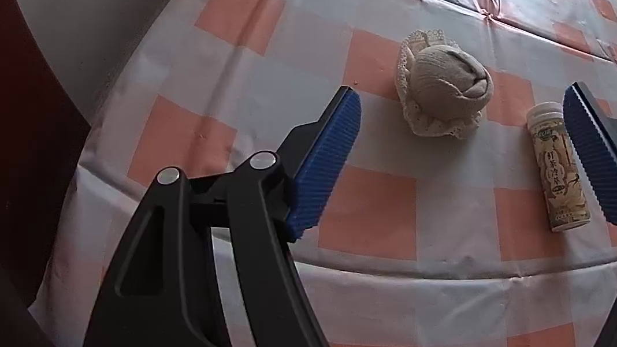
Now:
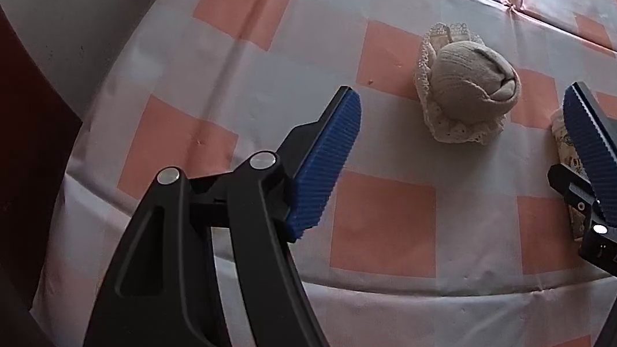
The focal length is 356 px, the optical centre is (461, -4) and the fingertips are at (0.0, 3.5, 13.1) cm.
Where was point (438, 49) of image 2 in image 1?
[416, 53]
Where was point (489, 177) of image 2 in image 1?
[467, 169]
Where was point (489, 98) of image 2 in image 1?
[462, 95]
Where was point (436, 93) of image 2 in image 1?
[414, 92]
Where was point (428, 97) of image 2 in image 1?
[407, 96]
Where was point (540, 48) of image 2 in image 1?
[517, 53]
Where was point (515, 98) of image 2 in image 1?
[487, 96]
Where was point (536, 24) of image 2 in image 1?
[513, 31]
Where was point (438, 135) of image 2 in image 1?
[416, 130]
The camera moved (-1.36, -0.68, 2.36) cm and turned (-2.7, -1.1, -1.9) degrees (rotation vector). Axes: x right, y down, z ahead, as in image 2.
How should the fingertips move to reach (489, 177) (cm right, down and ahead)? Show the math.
Match in image 1: (467, 169)
Lens distortion: too large to triangulate
Estimated depth ≈ 20.6 cm
Right of the camera ≈ 1.8 cm
Down from the camera ≈ 11.6 cm
From the fingertips = (right, down, depth) − fingertips = (1.8, 11.6, 20.6) − (0.0, 3.5, 13.1) = (1.8, 8.1, 7.5) cm
Would closing now pinch that exact spot? no
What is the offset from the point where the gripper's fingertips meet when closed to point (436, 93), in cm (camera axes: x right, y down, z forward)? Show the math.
Match in image 1: (414, 92)
Lens distortion: small
Without the rotation = (414, 92) rotated by (2.7, 1.1, 1.9) degrees = (419, 73)
Shift in y = 73 − 93 = -20 px
Pixels from centre = 73 − (-4) = 77 px
Depth = (focal length × move down − pixels from centre × move ahead) / shift = (356 × (-0.68) − 77 × 2.36) / (-20) = (-242.08 − 181.72) / (-20) = -423.8 / (-20) = 21.2 cm
Right of the camera ≈ -1.6 cm
Down from the camera ≈ 5.9 cm
From the fingertips = (right, down, depth) − fingertips = (-1.6, 5.9, 21.2) − (0.0, 3.5, 13.1) = (-1.6, 2.4, 8.1) cm
Would closing now pinch that exact spot? no
